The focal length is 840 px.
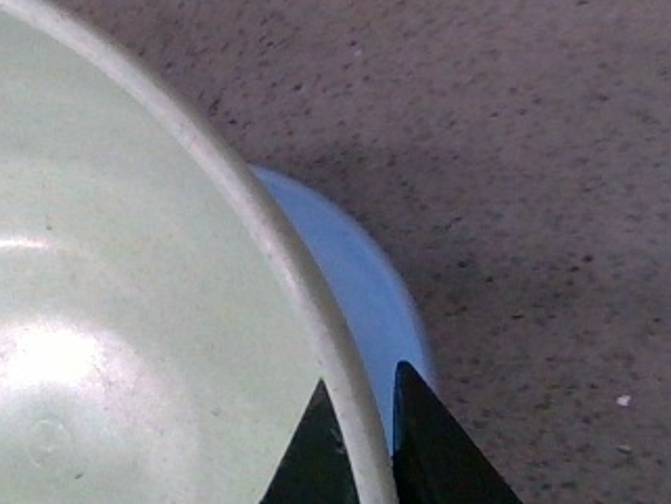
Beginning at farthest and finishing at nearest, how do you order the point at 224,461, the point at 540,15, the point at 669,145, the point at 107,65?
1. the point at 540,15
2. the point at 669,145
3. the point at 224,461
4. the point at 107,65

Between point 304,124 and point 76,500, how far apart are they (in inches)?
5.92

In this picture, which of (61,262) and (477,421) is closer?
(61,262)

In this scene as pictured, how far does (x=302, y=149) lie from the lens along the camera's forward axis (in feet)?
0.850

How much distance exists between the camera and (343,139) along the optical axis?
0.258 m

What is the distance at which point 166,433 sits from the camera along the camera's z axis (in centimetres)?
13.7

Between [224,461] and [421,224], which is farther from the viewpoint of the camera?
[421,224]

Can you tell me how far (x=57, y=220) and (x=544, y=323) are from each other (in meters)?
0.142

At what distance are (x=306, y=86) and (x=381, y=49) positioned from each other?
27mm

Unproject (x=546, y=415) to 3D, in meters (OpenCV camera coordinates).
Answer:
(0.054, 0.042, 0.221)

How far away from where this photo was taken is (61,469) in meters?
0.141

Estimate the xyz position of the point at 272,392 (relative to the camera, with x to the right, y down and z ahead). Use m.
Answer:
(-0.009, 0.020, 0.123)

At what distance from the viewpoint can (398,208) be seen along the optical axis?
247 millimetres

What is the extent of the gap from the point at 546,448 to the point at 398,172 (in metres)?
0.088

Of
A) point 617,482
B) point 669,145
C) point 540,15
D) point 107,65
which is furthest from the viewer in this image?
point 540,15

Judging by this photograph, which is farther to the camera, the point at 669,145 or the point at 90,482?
the point at 669,145

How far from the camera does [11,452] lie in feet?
0.468

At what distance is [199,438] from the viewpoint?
13.4cm

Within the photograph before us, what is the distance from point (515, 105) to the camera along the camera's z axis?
0.253 m

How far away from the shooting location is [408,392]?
9.2 cm

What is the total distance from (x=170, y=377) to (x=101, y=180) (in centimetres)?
3.4

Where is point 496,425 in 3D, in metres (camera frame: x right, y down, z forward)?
(0.041, 0.045, 0.222)

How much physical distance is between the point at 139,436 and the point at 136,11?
0.193 meters
